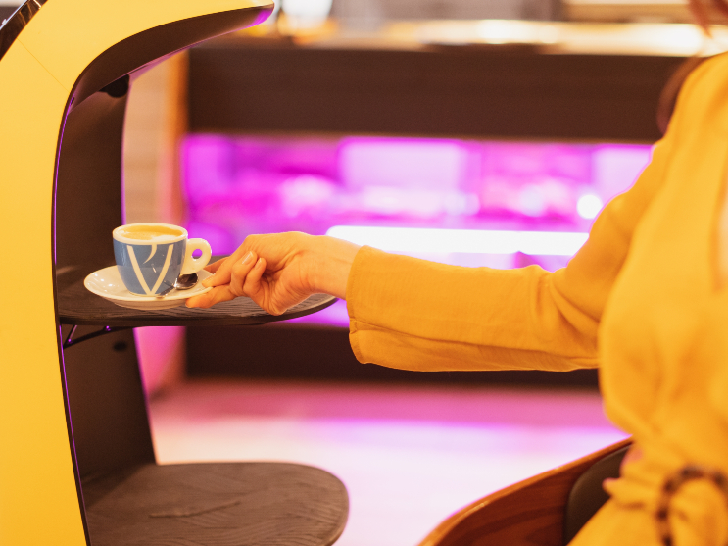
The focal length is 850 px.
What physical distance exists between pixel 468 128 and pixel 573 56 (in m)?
0.40

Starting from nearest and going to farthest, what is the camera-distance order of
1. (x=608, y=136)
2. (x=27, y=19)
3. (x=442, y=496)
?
(x=27, y=19), (x=442, y=496), (x=608, y=136)

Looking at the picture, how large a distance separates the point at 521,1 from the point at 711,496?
4.19 metres

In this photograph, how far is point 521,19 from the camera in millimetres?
4466

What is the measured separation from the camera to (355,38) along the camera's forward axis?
290cm

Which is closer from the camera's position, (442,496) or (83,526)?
(83,526)

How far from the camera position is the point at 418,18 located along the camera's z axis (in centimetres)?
459

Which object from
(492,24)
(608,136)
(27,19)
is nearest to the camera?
(27,19)

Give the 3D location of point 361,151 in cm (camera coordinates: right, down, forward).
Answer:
(-1, -44, 312)

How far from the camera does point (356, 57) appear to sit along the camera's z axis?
9.10 feet

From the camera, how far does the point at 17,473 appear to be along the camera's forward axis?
90 centimetres

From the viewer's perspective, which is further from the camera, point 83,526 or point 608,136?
point 608,136

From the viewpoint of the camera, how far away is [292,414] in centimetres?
276

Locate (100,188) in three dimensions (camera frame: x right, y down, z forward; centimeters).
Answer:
(-36, -12, 118)

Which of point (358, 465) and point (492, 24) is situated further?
point (492, 24)

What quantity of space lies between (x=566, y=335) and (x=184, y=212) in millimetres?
2285

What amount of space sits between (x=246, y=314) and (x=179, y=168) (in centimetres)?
205

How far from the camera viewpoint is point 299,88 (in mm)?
2811

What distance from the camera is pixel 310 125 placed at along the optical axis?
9.30 ft

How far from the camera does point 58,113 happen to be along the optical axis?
0.84 metres

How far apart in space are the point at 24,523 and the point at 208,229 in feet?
7.23

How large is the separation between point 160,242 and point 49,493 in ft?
0.95

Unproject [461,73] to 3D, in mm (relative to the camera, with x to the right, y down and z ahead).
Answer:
(315, -649, 2770)
